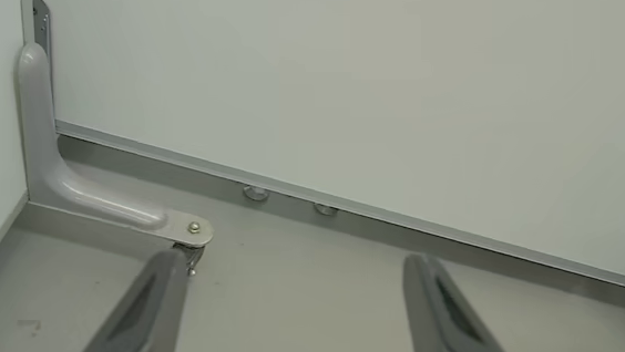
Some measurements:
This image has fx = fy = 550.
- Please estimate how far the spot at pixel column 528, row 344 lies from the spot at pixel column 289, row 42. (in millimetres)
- 526 mm
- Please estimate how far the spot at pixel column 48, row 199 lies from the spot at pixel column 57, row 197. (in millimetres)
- 12 mm
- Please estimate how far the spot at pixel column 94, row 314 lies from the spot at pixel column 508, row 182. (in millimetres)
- 532 mm
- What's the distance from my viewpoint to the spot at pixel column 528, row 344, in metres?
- 0.757 m
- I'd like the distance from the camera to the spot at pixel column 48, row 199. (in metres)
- 0.574 m
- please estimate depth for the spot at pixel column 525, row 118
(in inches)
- 25.8 in
